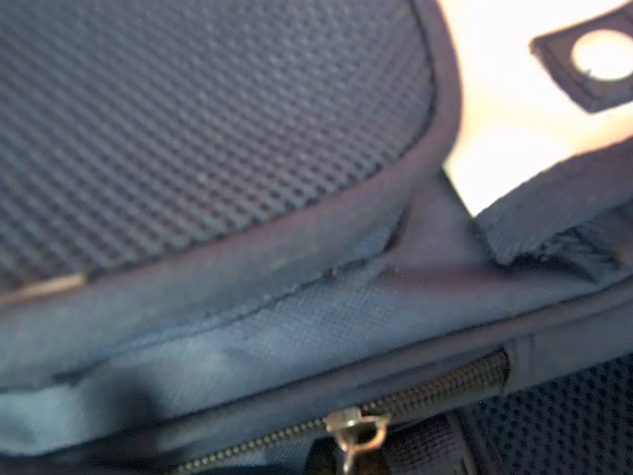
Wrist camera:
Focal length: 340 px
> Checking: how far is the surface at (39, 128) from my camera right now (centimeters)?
About 5.2 cm.
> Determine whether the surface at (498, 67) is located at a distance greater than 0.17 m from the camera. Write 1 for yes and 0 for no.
0
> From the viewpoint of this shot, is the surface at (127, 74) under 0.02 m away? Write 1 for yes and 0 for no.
0
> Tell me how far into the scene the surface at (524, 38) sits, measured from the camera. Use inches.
About 2.9 in.
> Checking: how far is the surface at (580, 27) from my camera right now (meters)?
About 0.073 m.
